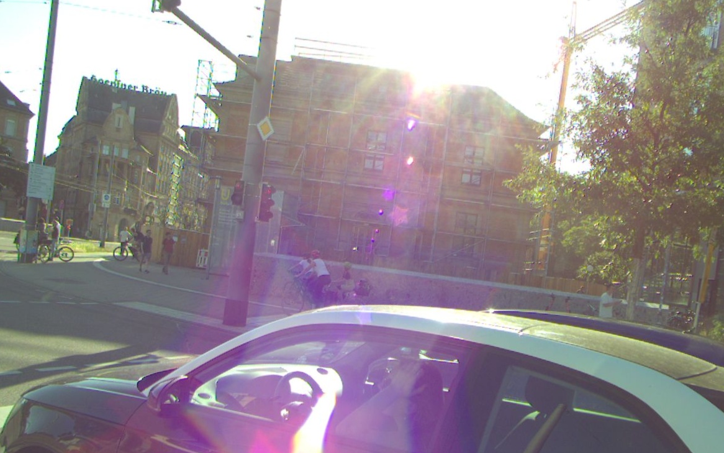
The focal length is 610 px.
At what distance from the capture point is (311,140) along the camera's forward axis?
127 ft

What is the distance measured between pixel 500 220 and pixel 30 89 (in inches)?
1028

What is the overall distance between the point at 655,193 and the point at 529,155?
205cm

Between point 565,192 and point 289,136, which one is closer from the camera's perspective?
point 565,192

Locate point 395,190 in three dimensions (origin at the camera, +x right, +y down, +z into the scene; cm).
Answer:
(201, -202, 3653)

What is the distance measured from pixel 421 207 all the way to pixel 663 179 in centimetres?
2962

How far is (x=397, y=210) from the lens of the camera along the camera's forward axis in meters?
37.6

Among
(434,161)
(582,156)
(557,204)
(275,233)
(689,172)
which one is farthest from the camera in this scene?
(434,161)

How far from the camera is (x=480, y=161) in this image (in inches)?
1509

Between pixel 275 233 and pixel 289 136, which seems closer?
pixel 275 233

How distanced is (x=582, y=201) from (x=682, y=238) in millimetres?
1583

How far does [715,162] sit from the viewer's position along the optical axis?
9007 mm

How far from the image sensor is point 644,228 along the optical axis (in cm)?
924

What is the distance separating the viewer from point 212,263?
2944 cm

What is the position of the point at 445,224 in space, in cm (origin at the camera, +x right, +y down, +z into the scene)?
(521, -8, 3816)

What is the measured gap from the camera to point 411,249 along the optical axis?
1473 inches

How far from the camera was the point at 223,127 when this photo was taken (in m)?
38.7

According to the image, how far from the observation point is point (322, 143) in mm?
38681

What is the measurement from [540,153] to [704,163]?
7.36 feet

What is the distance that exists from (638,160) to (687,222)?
1.08m

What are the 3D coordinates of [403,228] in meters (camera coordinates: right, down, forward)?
(2.52, 0.17, 37.47)

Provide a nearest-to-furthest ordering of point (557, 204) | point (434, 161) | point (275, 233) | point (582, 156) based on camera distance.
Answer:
point (582, 156), point (557, 204), point (275, 233), point (434, 161)

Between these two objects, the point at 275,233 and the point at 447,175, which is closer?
the point at 275,233
